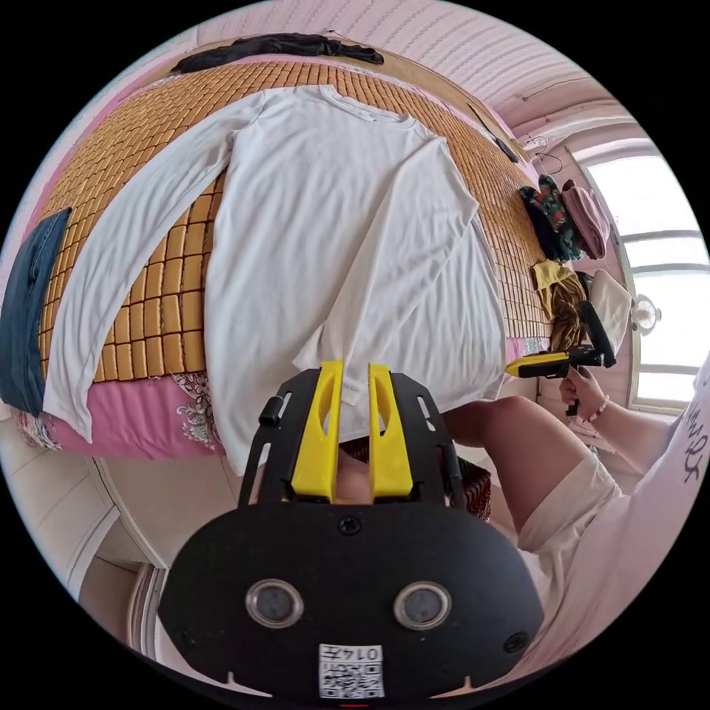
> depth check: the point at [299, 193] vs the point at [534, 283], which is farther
the point at [534, 283]
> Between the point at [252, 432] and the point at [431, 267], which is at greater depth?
the point at [431, 267]
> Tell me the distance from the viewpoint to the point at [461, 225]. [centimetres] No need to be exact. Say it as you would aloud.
thirty centimetres
